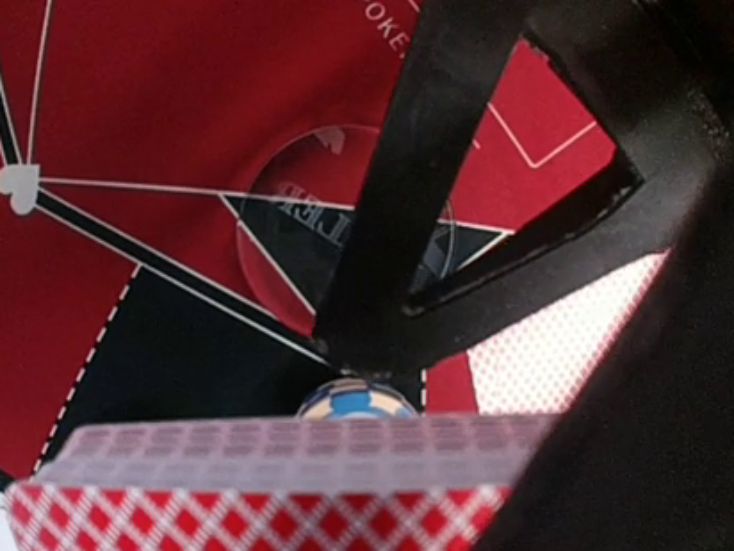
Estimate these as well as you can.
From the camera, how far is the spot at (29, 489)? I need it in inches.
1.7 in

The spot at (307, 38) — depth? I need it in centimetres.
16.2 cm

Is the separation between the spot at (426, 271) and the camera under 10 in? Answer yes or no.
yes

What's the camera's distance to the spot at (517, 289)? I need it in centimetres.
9.5 cm

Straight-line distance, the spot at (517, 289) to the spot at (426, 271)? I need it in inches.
2.9 in

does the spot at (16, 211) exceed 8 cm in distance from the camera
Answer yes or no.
yes

